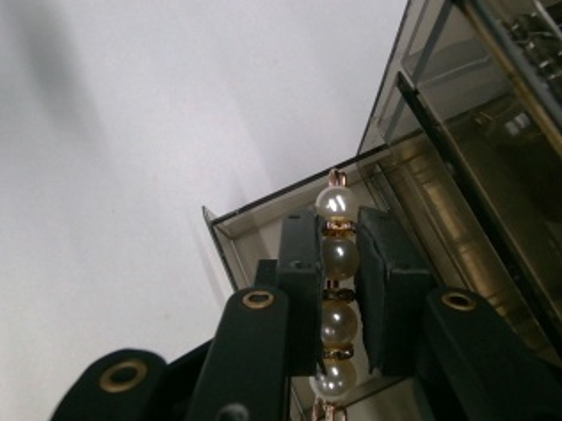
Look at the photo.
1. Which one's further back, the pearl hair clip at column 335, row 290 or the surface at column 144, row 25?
surface at column 144, row 25
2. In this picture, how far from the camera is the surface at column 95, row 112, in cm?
18.3
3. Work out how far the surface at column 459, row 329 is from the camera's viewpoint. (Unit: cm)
6.1
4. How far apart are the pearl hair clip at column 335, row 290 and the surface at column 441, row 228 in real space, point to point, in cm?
5.1
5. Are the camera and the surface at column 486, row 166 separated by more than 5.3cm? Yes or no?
Yes.
